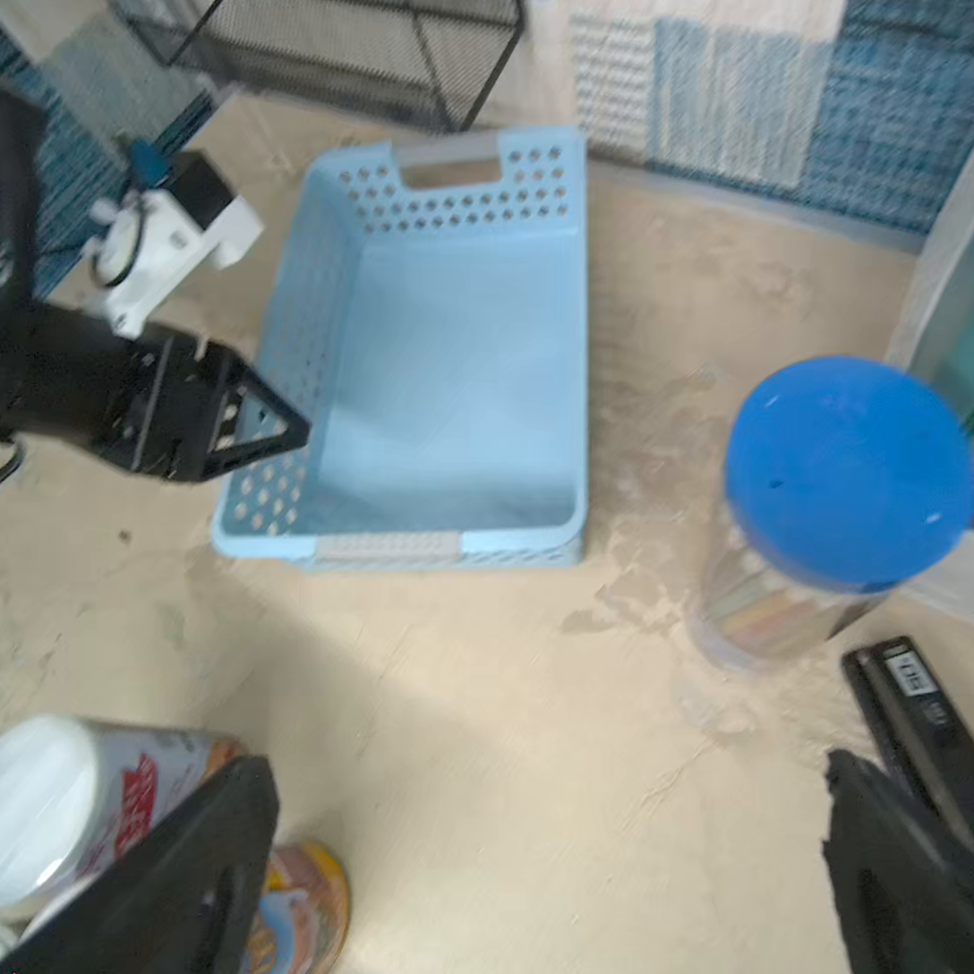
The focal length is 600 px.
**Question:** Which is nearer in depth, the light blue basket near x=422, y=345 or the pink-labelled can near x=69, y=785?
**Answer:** The pink-labelled can sits closer.

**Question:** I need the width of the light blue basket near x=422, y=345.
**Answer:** 0.23 m

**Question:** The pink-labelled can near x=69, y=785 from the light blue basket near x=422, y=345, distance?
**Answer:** That's roughly 0.33 m.

